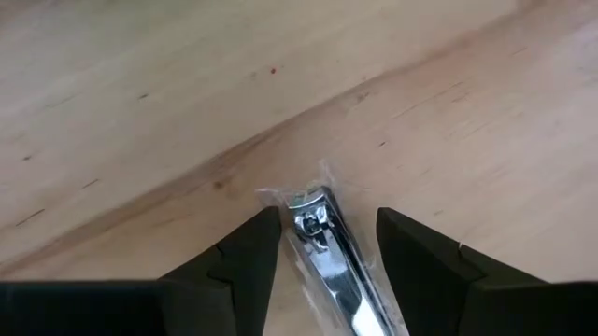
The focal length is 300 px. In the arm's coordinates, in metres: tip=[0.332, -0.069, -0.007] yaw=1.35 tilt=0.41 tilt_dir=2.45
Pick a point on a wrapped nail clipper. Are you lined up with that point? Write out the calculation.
Wrapped nail clipper: pixel (326, 252)
Spot straight below the gripper: (329, 223)
Gap right in the picture ~ -0.002 m
Gap up in the picture ~ -0.010 m
Picture right, in the arm's axes = (cos(yaw), sin(yaw)) = (cos(1.35), sin(1.35)) = (0.219, 0.976)
Picture up, in the arm's axes = (-sin(yaw), cos(yaw)) = (-0.976, 0.219)
Move = gap right * picture right + gap up * picture up = -0.002 * (0.219, 0.976) + (-0.010) * (-0.976, 0.219) = (0.009, -0.004) m
Goal = tip + move = (0.332, -0.069) + (0.009, -0.004) = (0.341, -0.073) m
Distance to move = sqrt(0.009**2 + (-0.004)**2) = 0.010 m
Lined up (within 0.02 m)? 0.010 < 0.02, so yes
